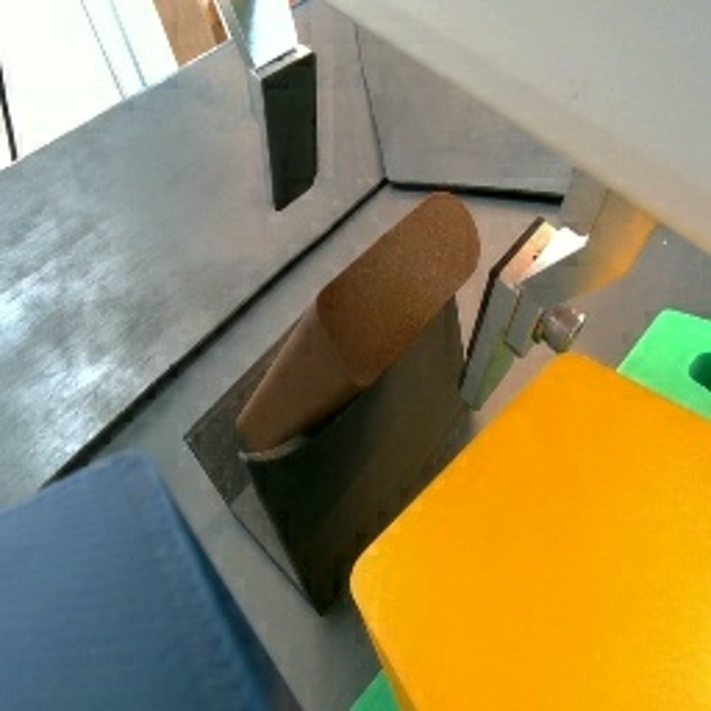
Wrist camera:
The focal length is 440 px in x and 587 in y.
what's the real distance the spot at [356, 512] to the spot at [154, 326]
[A] 103.0cm [B] 24.8cm [C] 50.6cm
-> [B]
how far apart the spot at [109, 331] and the spot at [429, 343]
[A] 27.5cm [B] 15.3cm [C] 8.5cm
-> [A]
The spot at [667, 623] vs the spot at [154, 326], which is nearer the lens?
[A] the spot at [154, 326] [B] the spot at [667, 623]
-> [B]
Does the spot at [109, 331] or the spot at [356, 512] sit farther from the camera?
[A] the spot at [356, 512] [B] the spot at [109, 331]
-> [B]
Which lies at a shorter distance from the camera: the spot at [304, 81] or the spot at [429, 343]?
[A] the spot at [304, 81] [B] the spot at [429, 343]
-> [A]
i need the depth for the spot at [240, 329]
[A] 38.0cm [B] 64.0cm [C] 107.7cm [D] 181.2cm
-> [A]
Distance of the spot at [667, 623] relative to the spot at [240, 329]?
[A] 35.2cm [B] 64.6cm
-> [A]
